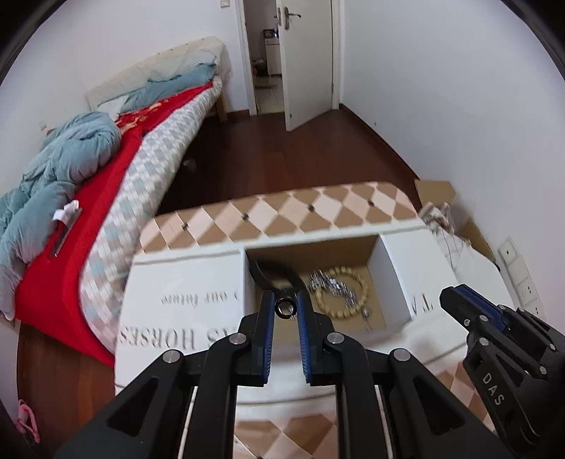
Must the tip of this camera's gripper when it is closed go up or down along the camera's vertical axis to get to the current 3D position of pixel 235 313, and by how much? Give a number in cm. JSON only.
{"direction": "down", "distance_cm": 6.6}

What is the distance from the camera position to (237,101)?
183.8 centimetres

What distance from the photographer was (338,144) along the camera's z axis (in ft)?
4.770

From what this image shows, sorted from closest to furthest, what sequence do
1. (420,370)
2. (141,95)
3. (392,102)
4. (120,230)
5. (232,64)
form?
(420,370) < (120,230) < (392,102) < (141,95) < (232,64)

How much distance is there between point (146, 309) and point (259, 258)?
0.686 feet

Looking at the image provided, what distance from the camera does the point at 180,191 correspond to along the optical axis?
3.992 feet

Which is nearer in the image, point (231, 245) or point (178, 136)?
point (231, 245)

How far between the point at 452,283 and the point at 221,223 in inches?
16.72

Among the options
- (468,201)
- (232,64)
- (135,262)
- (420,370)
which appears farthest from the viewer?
(232,64)

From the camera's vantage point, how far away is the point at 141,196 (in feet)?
1.552

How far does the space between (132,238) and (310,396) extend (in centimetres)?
46.7

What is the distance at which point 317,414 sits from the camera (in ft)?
0.624

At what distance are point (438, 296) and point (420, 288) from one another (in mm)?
36

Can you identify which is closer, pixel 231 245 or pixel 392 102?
pixel 231 245

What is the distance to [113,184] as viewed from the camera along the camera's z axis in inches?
17.65

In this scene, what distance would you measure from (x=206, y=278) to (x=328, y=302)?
0.186 m

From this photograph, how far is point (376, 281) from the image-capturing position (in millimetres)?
284

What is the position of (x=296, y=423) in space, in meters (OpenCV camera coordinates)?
(0.015, 0.214, 0.185)

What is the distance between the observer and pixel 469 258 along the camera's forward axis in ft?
1.862

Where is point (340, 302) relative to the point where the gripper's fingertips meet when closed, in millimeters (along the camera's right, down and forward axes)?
(77, 51, 149)

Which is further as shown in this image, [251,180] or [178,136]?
[251,180]

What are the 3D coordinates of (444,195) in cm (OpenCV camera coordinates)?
(69.2, -18.9, 73.3)

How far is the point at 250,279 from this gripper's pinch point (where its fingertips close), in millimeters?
138

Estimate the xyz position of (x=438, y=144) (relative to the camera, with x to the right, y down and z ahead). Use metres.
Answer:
(0.775, -0.481, 0.809)

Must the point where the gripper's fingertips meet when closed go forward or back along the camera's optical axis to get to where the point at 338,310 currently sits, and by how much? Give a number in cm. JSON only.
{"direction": "forward", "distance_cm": 14.2}

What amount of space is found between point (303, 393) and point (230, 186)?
45.23 inches

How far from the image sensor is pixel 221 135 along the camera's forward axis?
1.684 meters
